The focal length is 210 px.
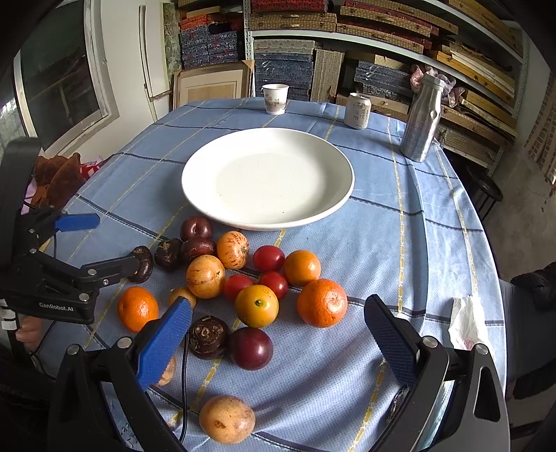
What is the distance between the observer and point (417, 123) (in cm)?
34.9

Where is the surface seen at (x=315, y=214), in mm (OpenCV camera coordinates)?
(44, -28, 261)

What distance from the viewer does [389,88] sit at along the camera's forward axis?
94.8 centimetres

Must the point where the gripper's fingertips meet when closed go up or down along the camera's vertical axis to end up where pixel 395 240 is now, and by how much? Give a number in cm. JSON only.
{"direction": "up", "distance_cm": 3.2}

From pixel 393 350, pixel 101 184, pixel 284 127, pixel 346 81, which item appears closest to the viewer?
pixel 393 350

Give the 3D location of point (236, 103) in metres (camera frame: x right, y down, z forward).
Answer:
(-0.145, -0.454, 0.613)

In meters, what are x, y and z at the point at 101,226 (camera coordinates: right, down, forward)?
(-0.307, -0.019, 0.276)

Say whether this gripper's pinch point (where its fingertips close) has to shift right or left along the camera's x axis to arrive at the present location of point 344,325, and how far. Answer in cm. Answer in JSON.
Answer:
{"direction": "right", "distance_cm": 6.4}

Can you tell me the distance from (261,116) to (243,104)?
0.467ft

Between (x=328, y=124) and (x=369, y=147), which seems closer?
(x=369, y=147)

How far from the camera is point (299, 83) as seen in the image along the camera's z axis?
114.5cm

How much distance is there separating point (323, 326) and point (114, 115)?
159.6 centimetres

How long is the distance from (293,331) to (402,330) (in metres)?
0.136

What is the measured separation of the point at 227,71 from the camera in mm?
1081

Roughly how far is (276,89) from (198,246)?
48.5cm

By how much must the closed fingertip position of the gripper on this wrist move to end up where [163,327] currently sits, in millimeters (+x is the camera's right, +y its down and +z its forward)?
(-52, 3, -50)

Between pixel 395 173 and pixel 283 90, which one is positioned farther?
pixel 283 90

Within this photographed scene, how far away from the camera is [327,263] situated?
0.242 meters

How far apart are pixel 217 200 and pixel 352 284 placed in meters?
0.208

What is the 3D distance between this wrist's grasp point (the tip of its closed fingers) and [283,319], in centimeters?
8.4

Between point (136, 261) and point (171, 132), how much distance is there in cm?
47.7

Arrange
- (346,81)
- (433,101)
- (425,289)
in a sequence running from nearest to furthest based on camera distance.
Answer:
(425,289) → (433,101) → (346,81)

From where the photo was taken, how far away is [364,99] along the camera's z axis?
16.57 inches

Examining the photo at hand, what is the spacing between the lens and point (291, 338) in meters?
0.188

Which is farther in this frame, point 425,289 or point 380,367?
point 425,289

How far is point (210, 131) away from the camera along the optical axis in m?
0.470

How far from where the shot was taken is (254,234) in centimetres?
26.6
